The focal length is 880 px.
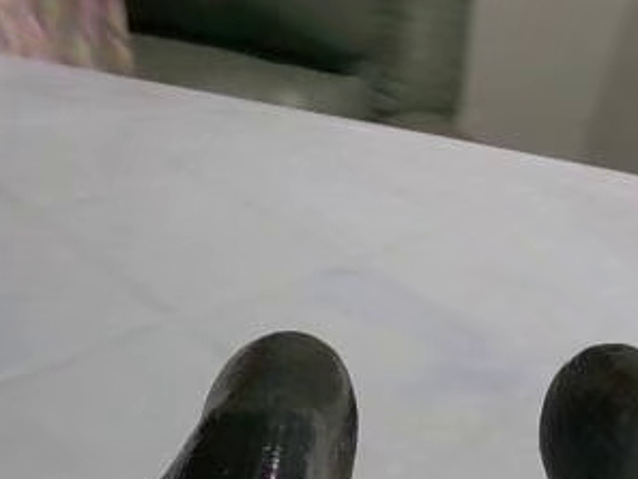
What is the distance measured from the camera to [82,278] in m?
0.345

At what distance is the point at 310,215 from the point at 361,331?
0.444 feet

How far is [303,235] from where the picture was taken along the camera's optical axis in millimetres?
443

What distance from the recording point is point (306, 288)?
38.0cm

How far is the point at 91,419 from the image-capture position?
257 millimetres

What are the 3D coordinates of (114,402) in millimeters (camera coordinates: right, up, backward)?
(-62, -50, -268)

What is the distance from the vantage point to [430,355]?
1.124ft

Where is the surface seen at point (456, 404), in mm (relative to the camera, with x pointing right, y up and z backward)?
(50, -59, -308)

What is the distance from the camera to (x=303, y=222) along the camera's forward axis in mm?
465

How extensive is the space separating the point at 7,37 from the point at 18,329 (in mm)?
747

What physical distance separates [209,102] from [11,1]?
401 millimetres

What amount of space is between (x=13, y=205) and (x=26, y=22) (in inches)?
25.45

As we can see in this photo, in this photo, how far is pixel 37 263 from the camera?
350 mm

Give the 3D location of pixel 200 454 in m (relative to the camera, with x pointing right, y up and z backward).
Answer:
(-0.010, -0.018, -0.072)

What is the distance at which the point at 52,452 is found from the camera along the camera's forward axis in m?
0.241

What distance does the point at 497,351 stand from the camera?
0.361 m
